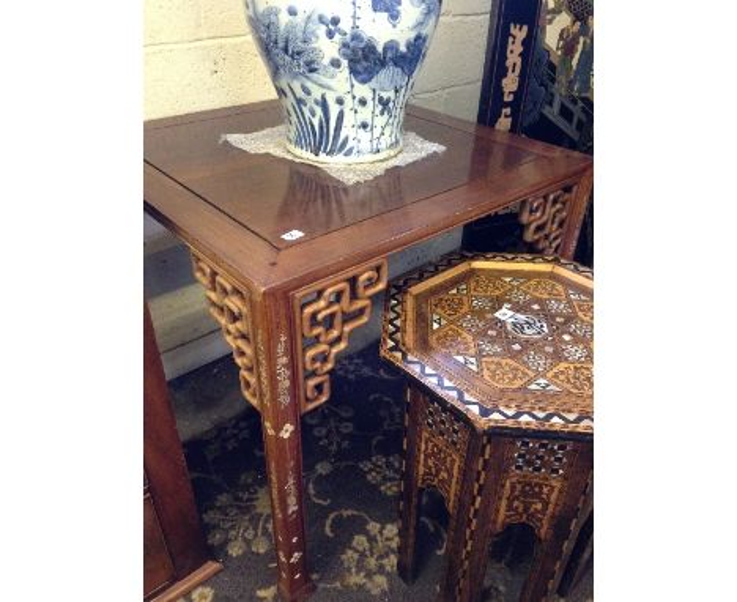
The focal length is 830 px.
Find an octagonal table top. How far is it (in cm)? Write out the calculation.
Location: (499, 338)
Opposite edges: (388, 295), (592, 374)
Apparent span = √((592 - 388)² + (374 - 295)²) = 219 px
Real span ≈ 43.4 cm
Depth = focal length · real span / apparent span = 830 · 43.4 / 219 = 164.5 cm
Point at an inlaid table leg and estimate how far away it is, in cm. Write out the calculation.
Location: (410, 490)
Opposite edges: (407, 582), (411, 388)
Apparent span = √((411 - 407)² + (582 - 388)²) = 194 px
Real span ≈ 43.2 cm
Depth = focal length · real span / apparent span = 830 · 43.2 / 194 = 184.8 cm
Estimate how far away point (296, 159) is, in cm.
177.7
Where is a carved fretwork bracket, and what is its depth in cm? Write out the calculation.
Location: (232, 322)
Opposite edges: (194, 252), (259, 407)
Apparent span = √((259 - 194)² + (407 - 252)²) = 168 px
Real span ≈ 30.3 cm
Depth = focal length · real span / apparent span = 830 · 30.3 / 168 = 149.7 cm
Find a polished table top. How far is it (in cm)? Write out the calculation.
Location: (322, 202)
Opposite edges: (145, 196), (589, 164)
Apparent span = √((589 - 145)² + (196 - 164)²) = 445 px
Real span ≈ 88.8 cm
Depth = focal length · real span / apparent span = 830 · 88.8 / 445 = 165.6 cm
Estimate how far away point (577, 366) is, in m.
1.570
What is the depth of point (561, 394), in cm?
150.7
